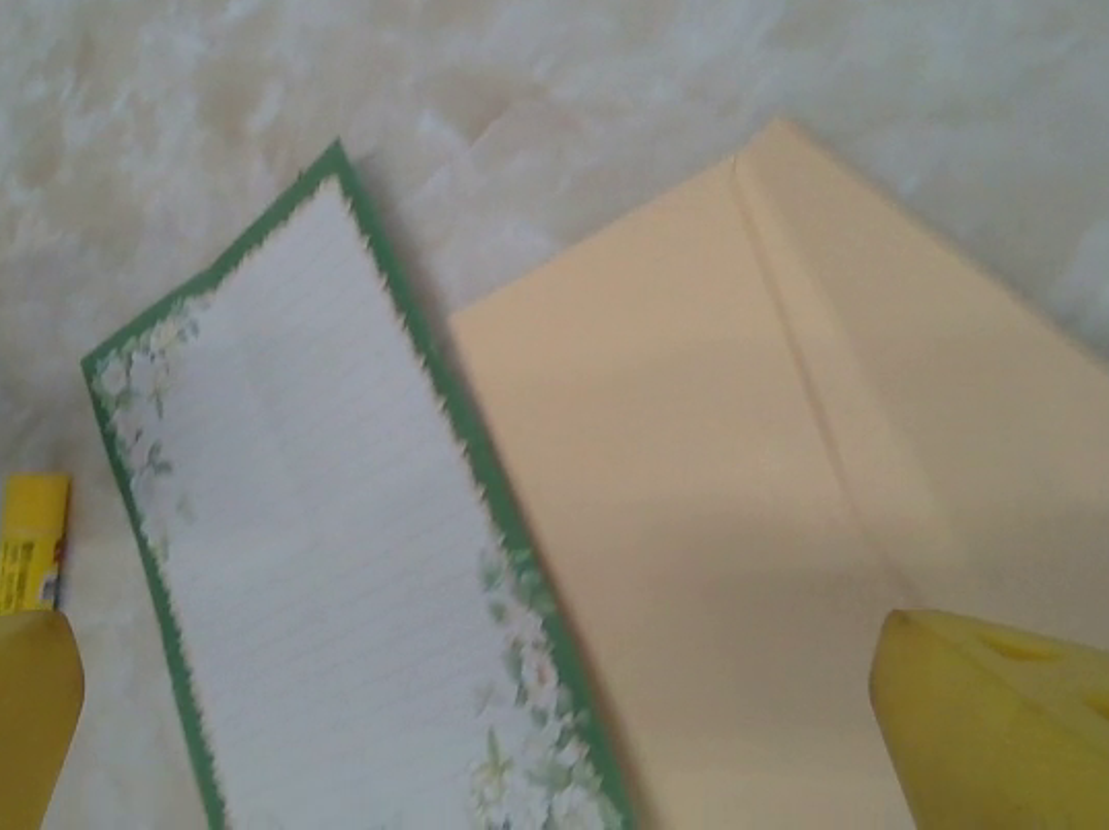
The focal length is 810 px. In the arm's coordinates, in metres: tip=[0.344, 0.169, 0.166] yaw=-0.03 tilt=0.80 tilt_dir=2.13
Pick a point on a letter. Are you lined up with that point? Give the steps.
Letter: at (330, 544)
Spot straight below the gripper: (751, 561)
Offset right in the image ~ -0.147 m
Offset up in the image ~ 0.002 m
Image right, in the arm's axes = (cos(yaw), sin(yaw)) = (cos(-0.03), sin(-0.03)) = (1.000, -0.030)
Image up, in the arm's axes = (-sin(yaw), cos(yaw)) = (0.030, 1.000)
Move = offset right * image right + offset up * image up = -0.147 * (1.000, -0.030) + 0.002 * (0.030, 1.000) = (-0.147, 0.006) m
Goal = tip + move = (0.344, 0.169) + (-0.147, 0.006) = (0.197, 0.175) m
Distance to move = sqrt((-0.147)**2 + 0.006**2) = 0.147 m
Lined up (within 0.02 m)? 0.147 >= 0.02, so no
